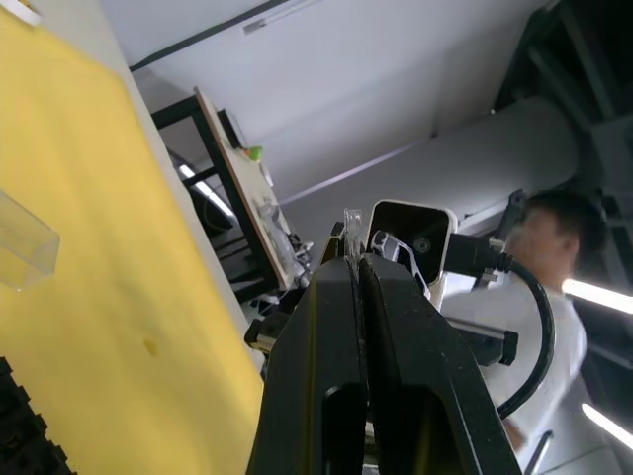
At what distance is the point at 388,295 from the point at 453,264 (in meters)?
0.135

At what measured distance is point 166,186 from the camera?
1.949 feet

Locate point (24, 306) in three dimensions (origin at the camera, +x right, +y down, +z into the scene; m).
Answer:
(-0.162, 0.038, 0.216)

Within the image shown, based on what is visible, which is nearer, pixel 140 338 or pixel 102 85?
pixel 140 338

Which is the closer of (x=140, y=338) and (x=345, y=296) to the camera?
(x=345, y=296)

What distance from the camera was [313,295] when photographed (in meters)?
0.075

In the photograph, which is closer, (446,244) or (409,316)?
(409,316)

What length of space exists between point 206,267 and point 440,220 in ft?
1.517

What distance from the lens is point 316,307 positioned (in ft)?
0.229

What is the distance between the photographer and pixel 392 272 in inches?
3.19

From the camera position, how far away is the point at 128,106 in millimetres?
587

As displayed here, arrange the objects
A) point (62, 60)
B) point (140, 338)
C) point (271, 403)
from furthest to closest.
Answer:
point (62, 60) → point (140, 338) → point (271, 403)

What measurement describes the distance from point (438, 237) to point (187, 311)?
0.335 meters

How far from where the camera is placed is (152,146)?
614 mm

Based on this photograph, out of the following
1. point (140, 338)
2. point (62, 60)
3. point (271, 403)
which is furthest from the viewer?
point (62, 60)

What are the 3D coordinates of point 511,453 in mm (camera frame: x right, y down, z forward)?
(27, 29, 52)

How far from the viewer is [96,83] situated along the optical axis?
0.507 m

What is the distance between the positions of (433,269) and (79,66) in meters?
0.503

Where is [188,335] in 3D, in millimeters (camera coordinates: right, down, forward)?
(-135, 105, 417)

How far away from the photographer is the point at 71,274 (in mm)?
267

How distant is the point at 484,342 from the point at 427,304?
12.0 cm

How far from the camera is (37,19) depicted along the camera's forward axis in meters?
0.372
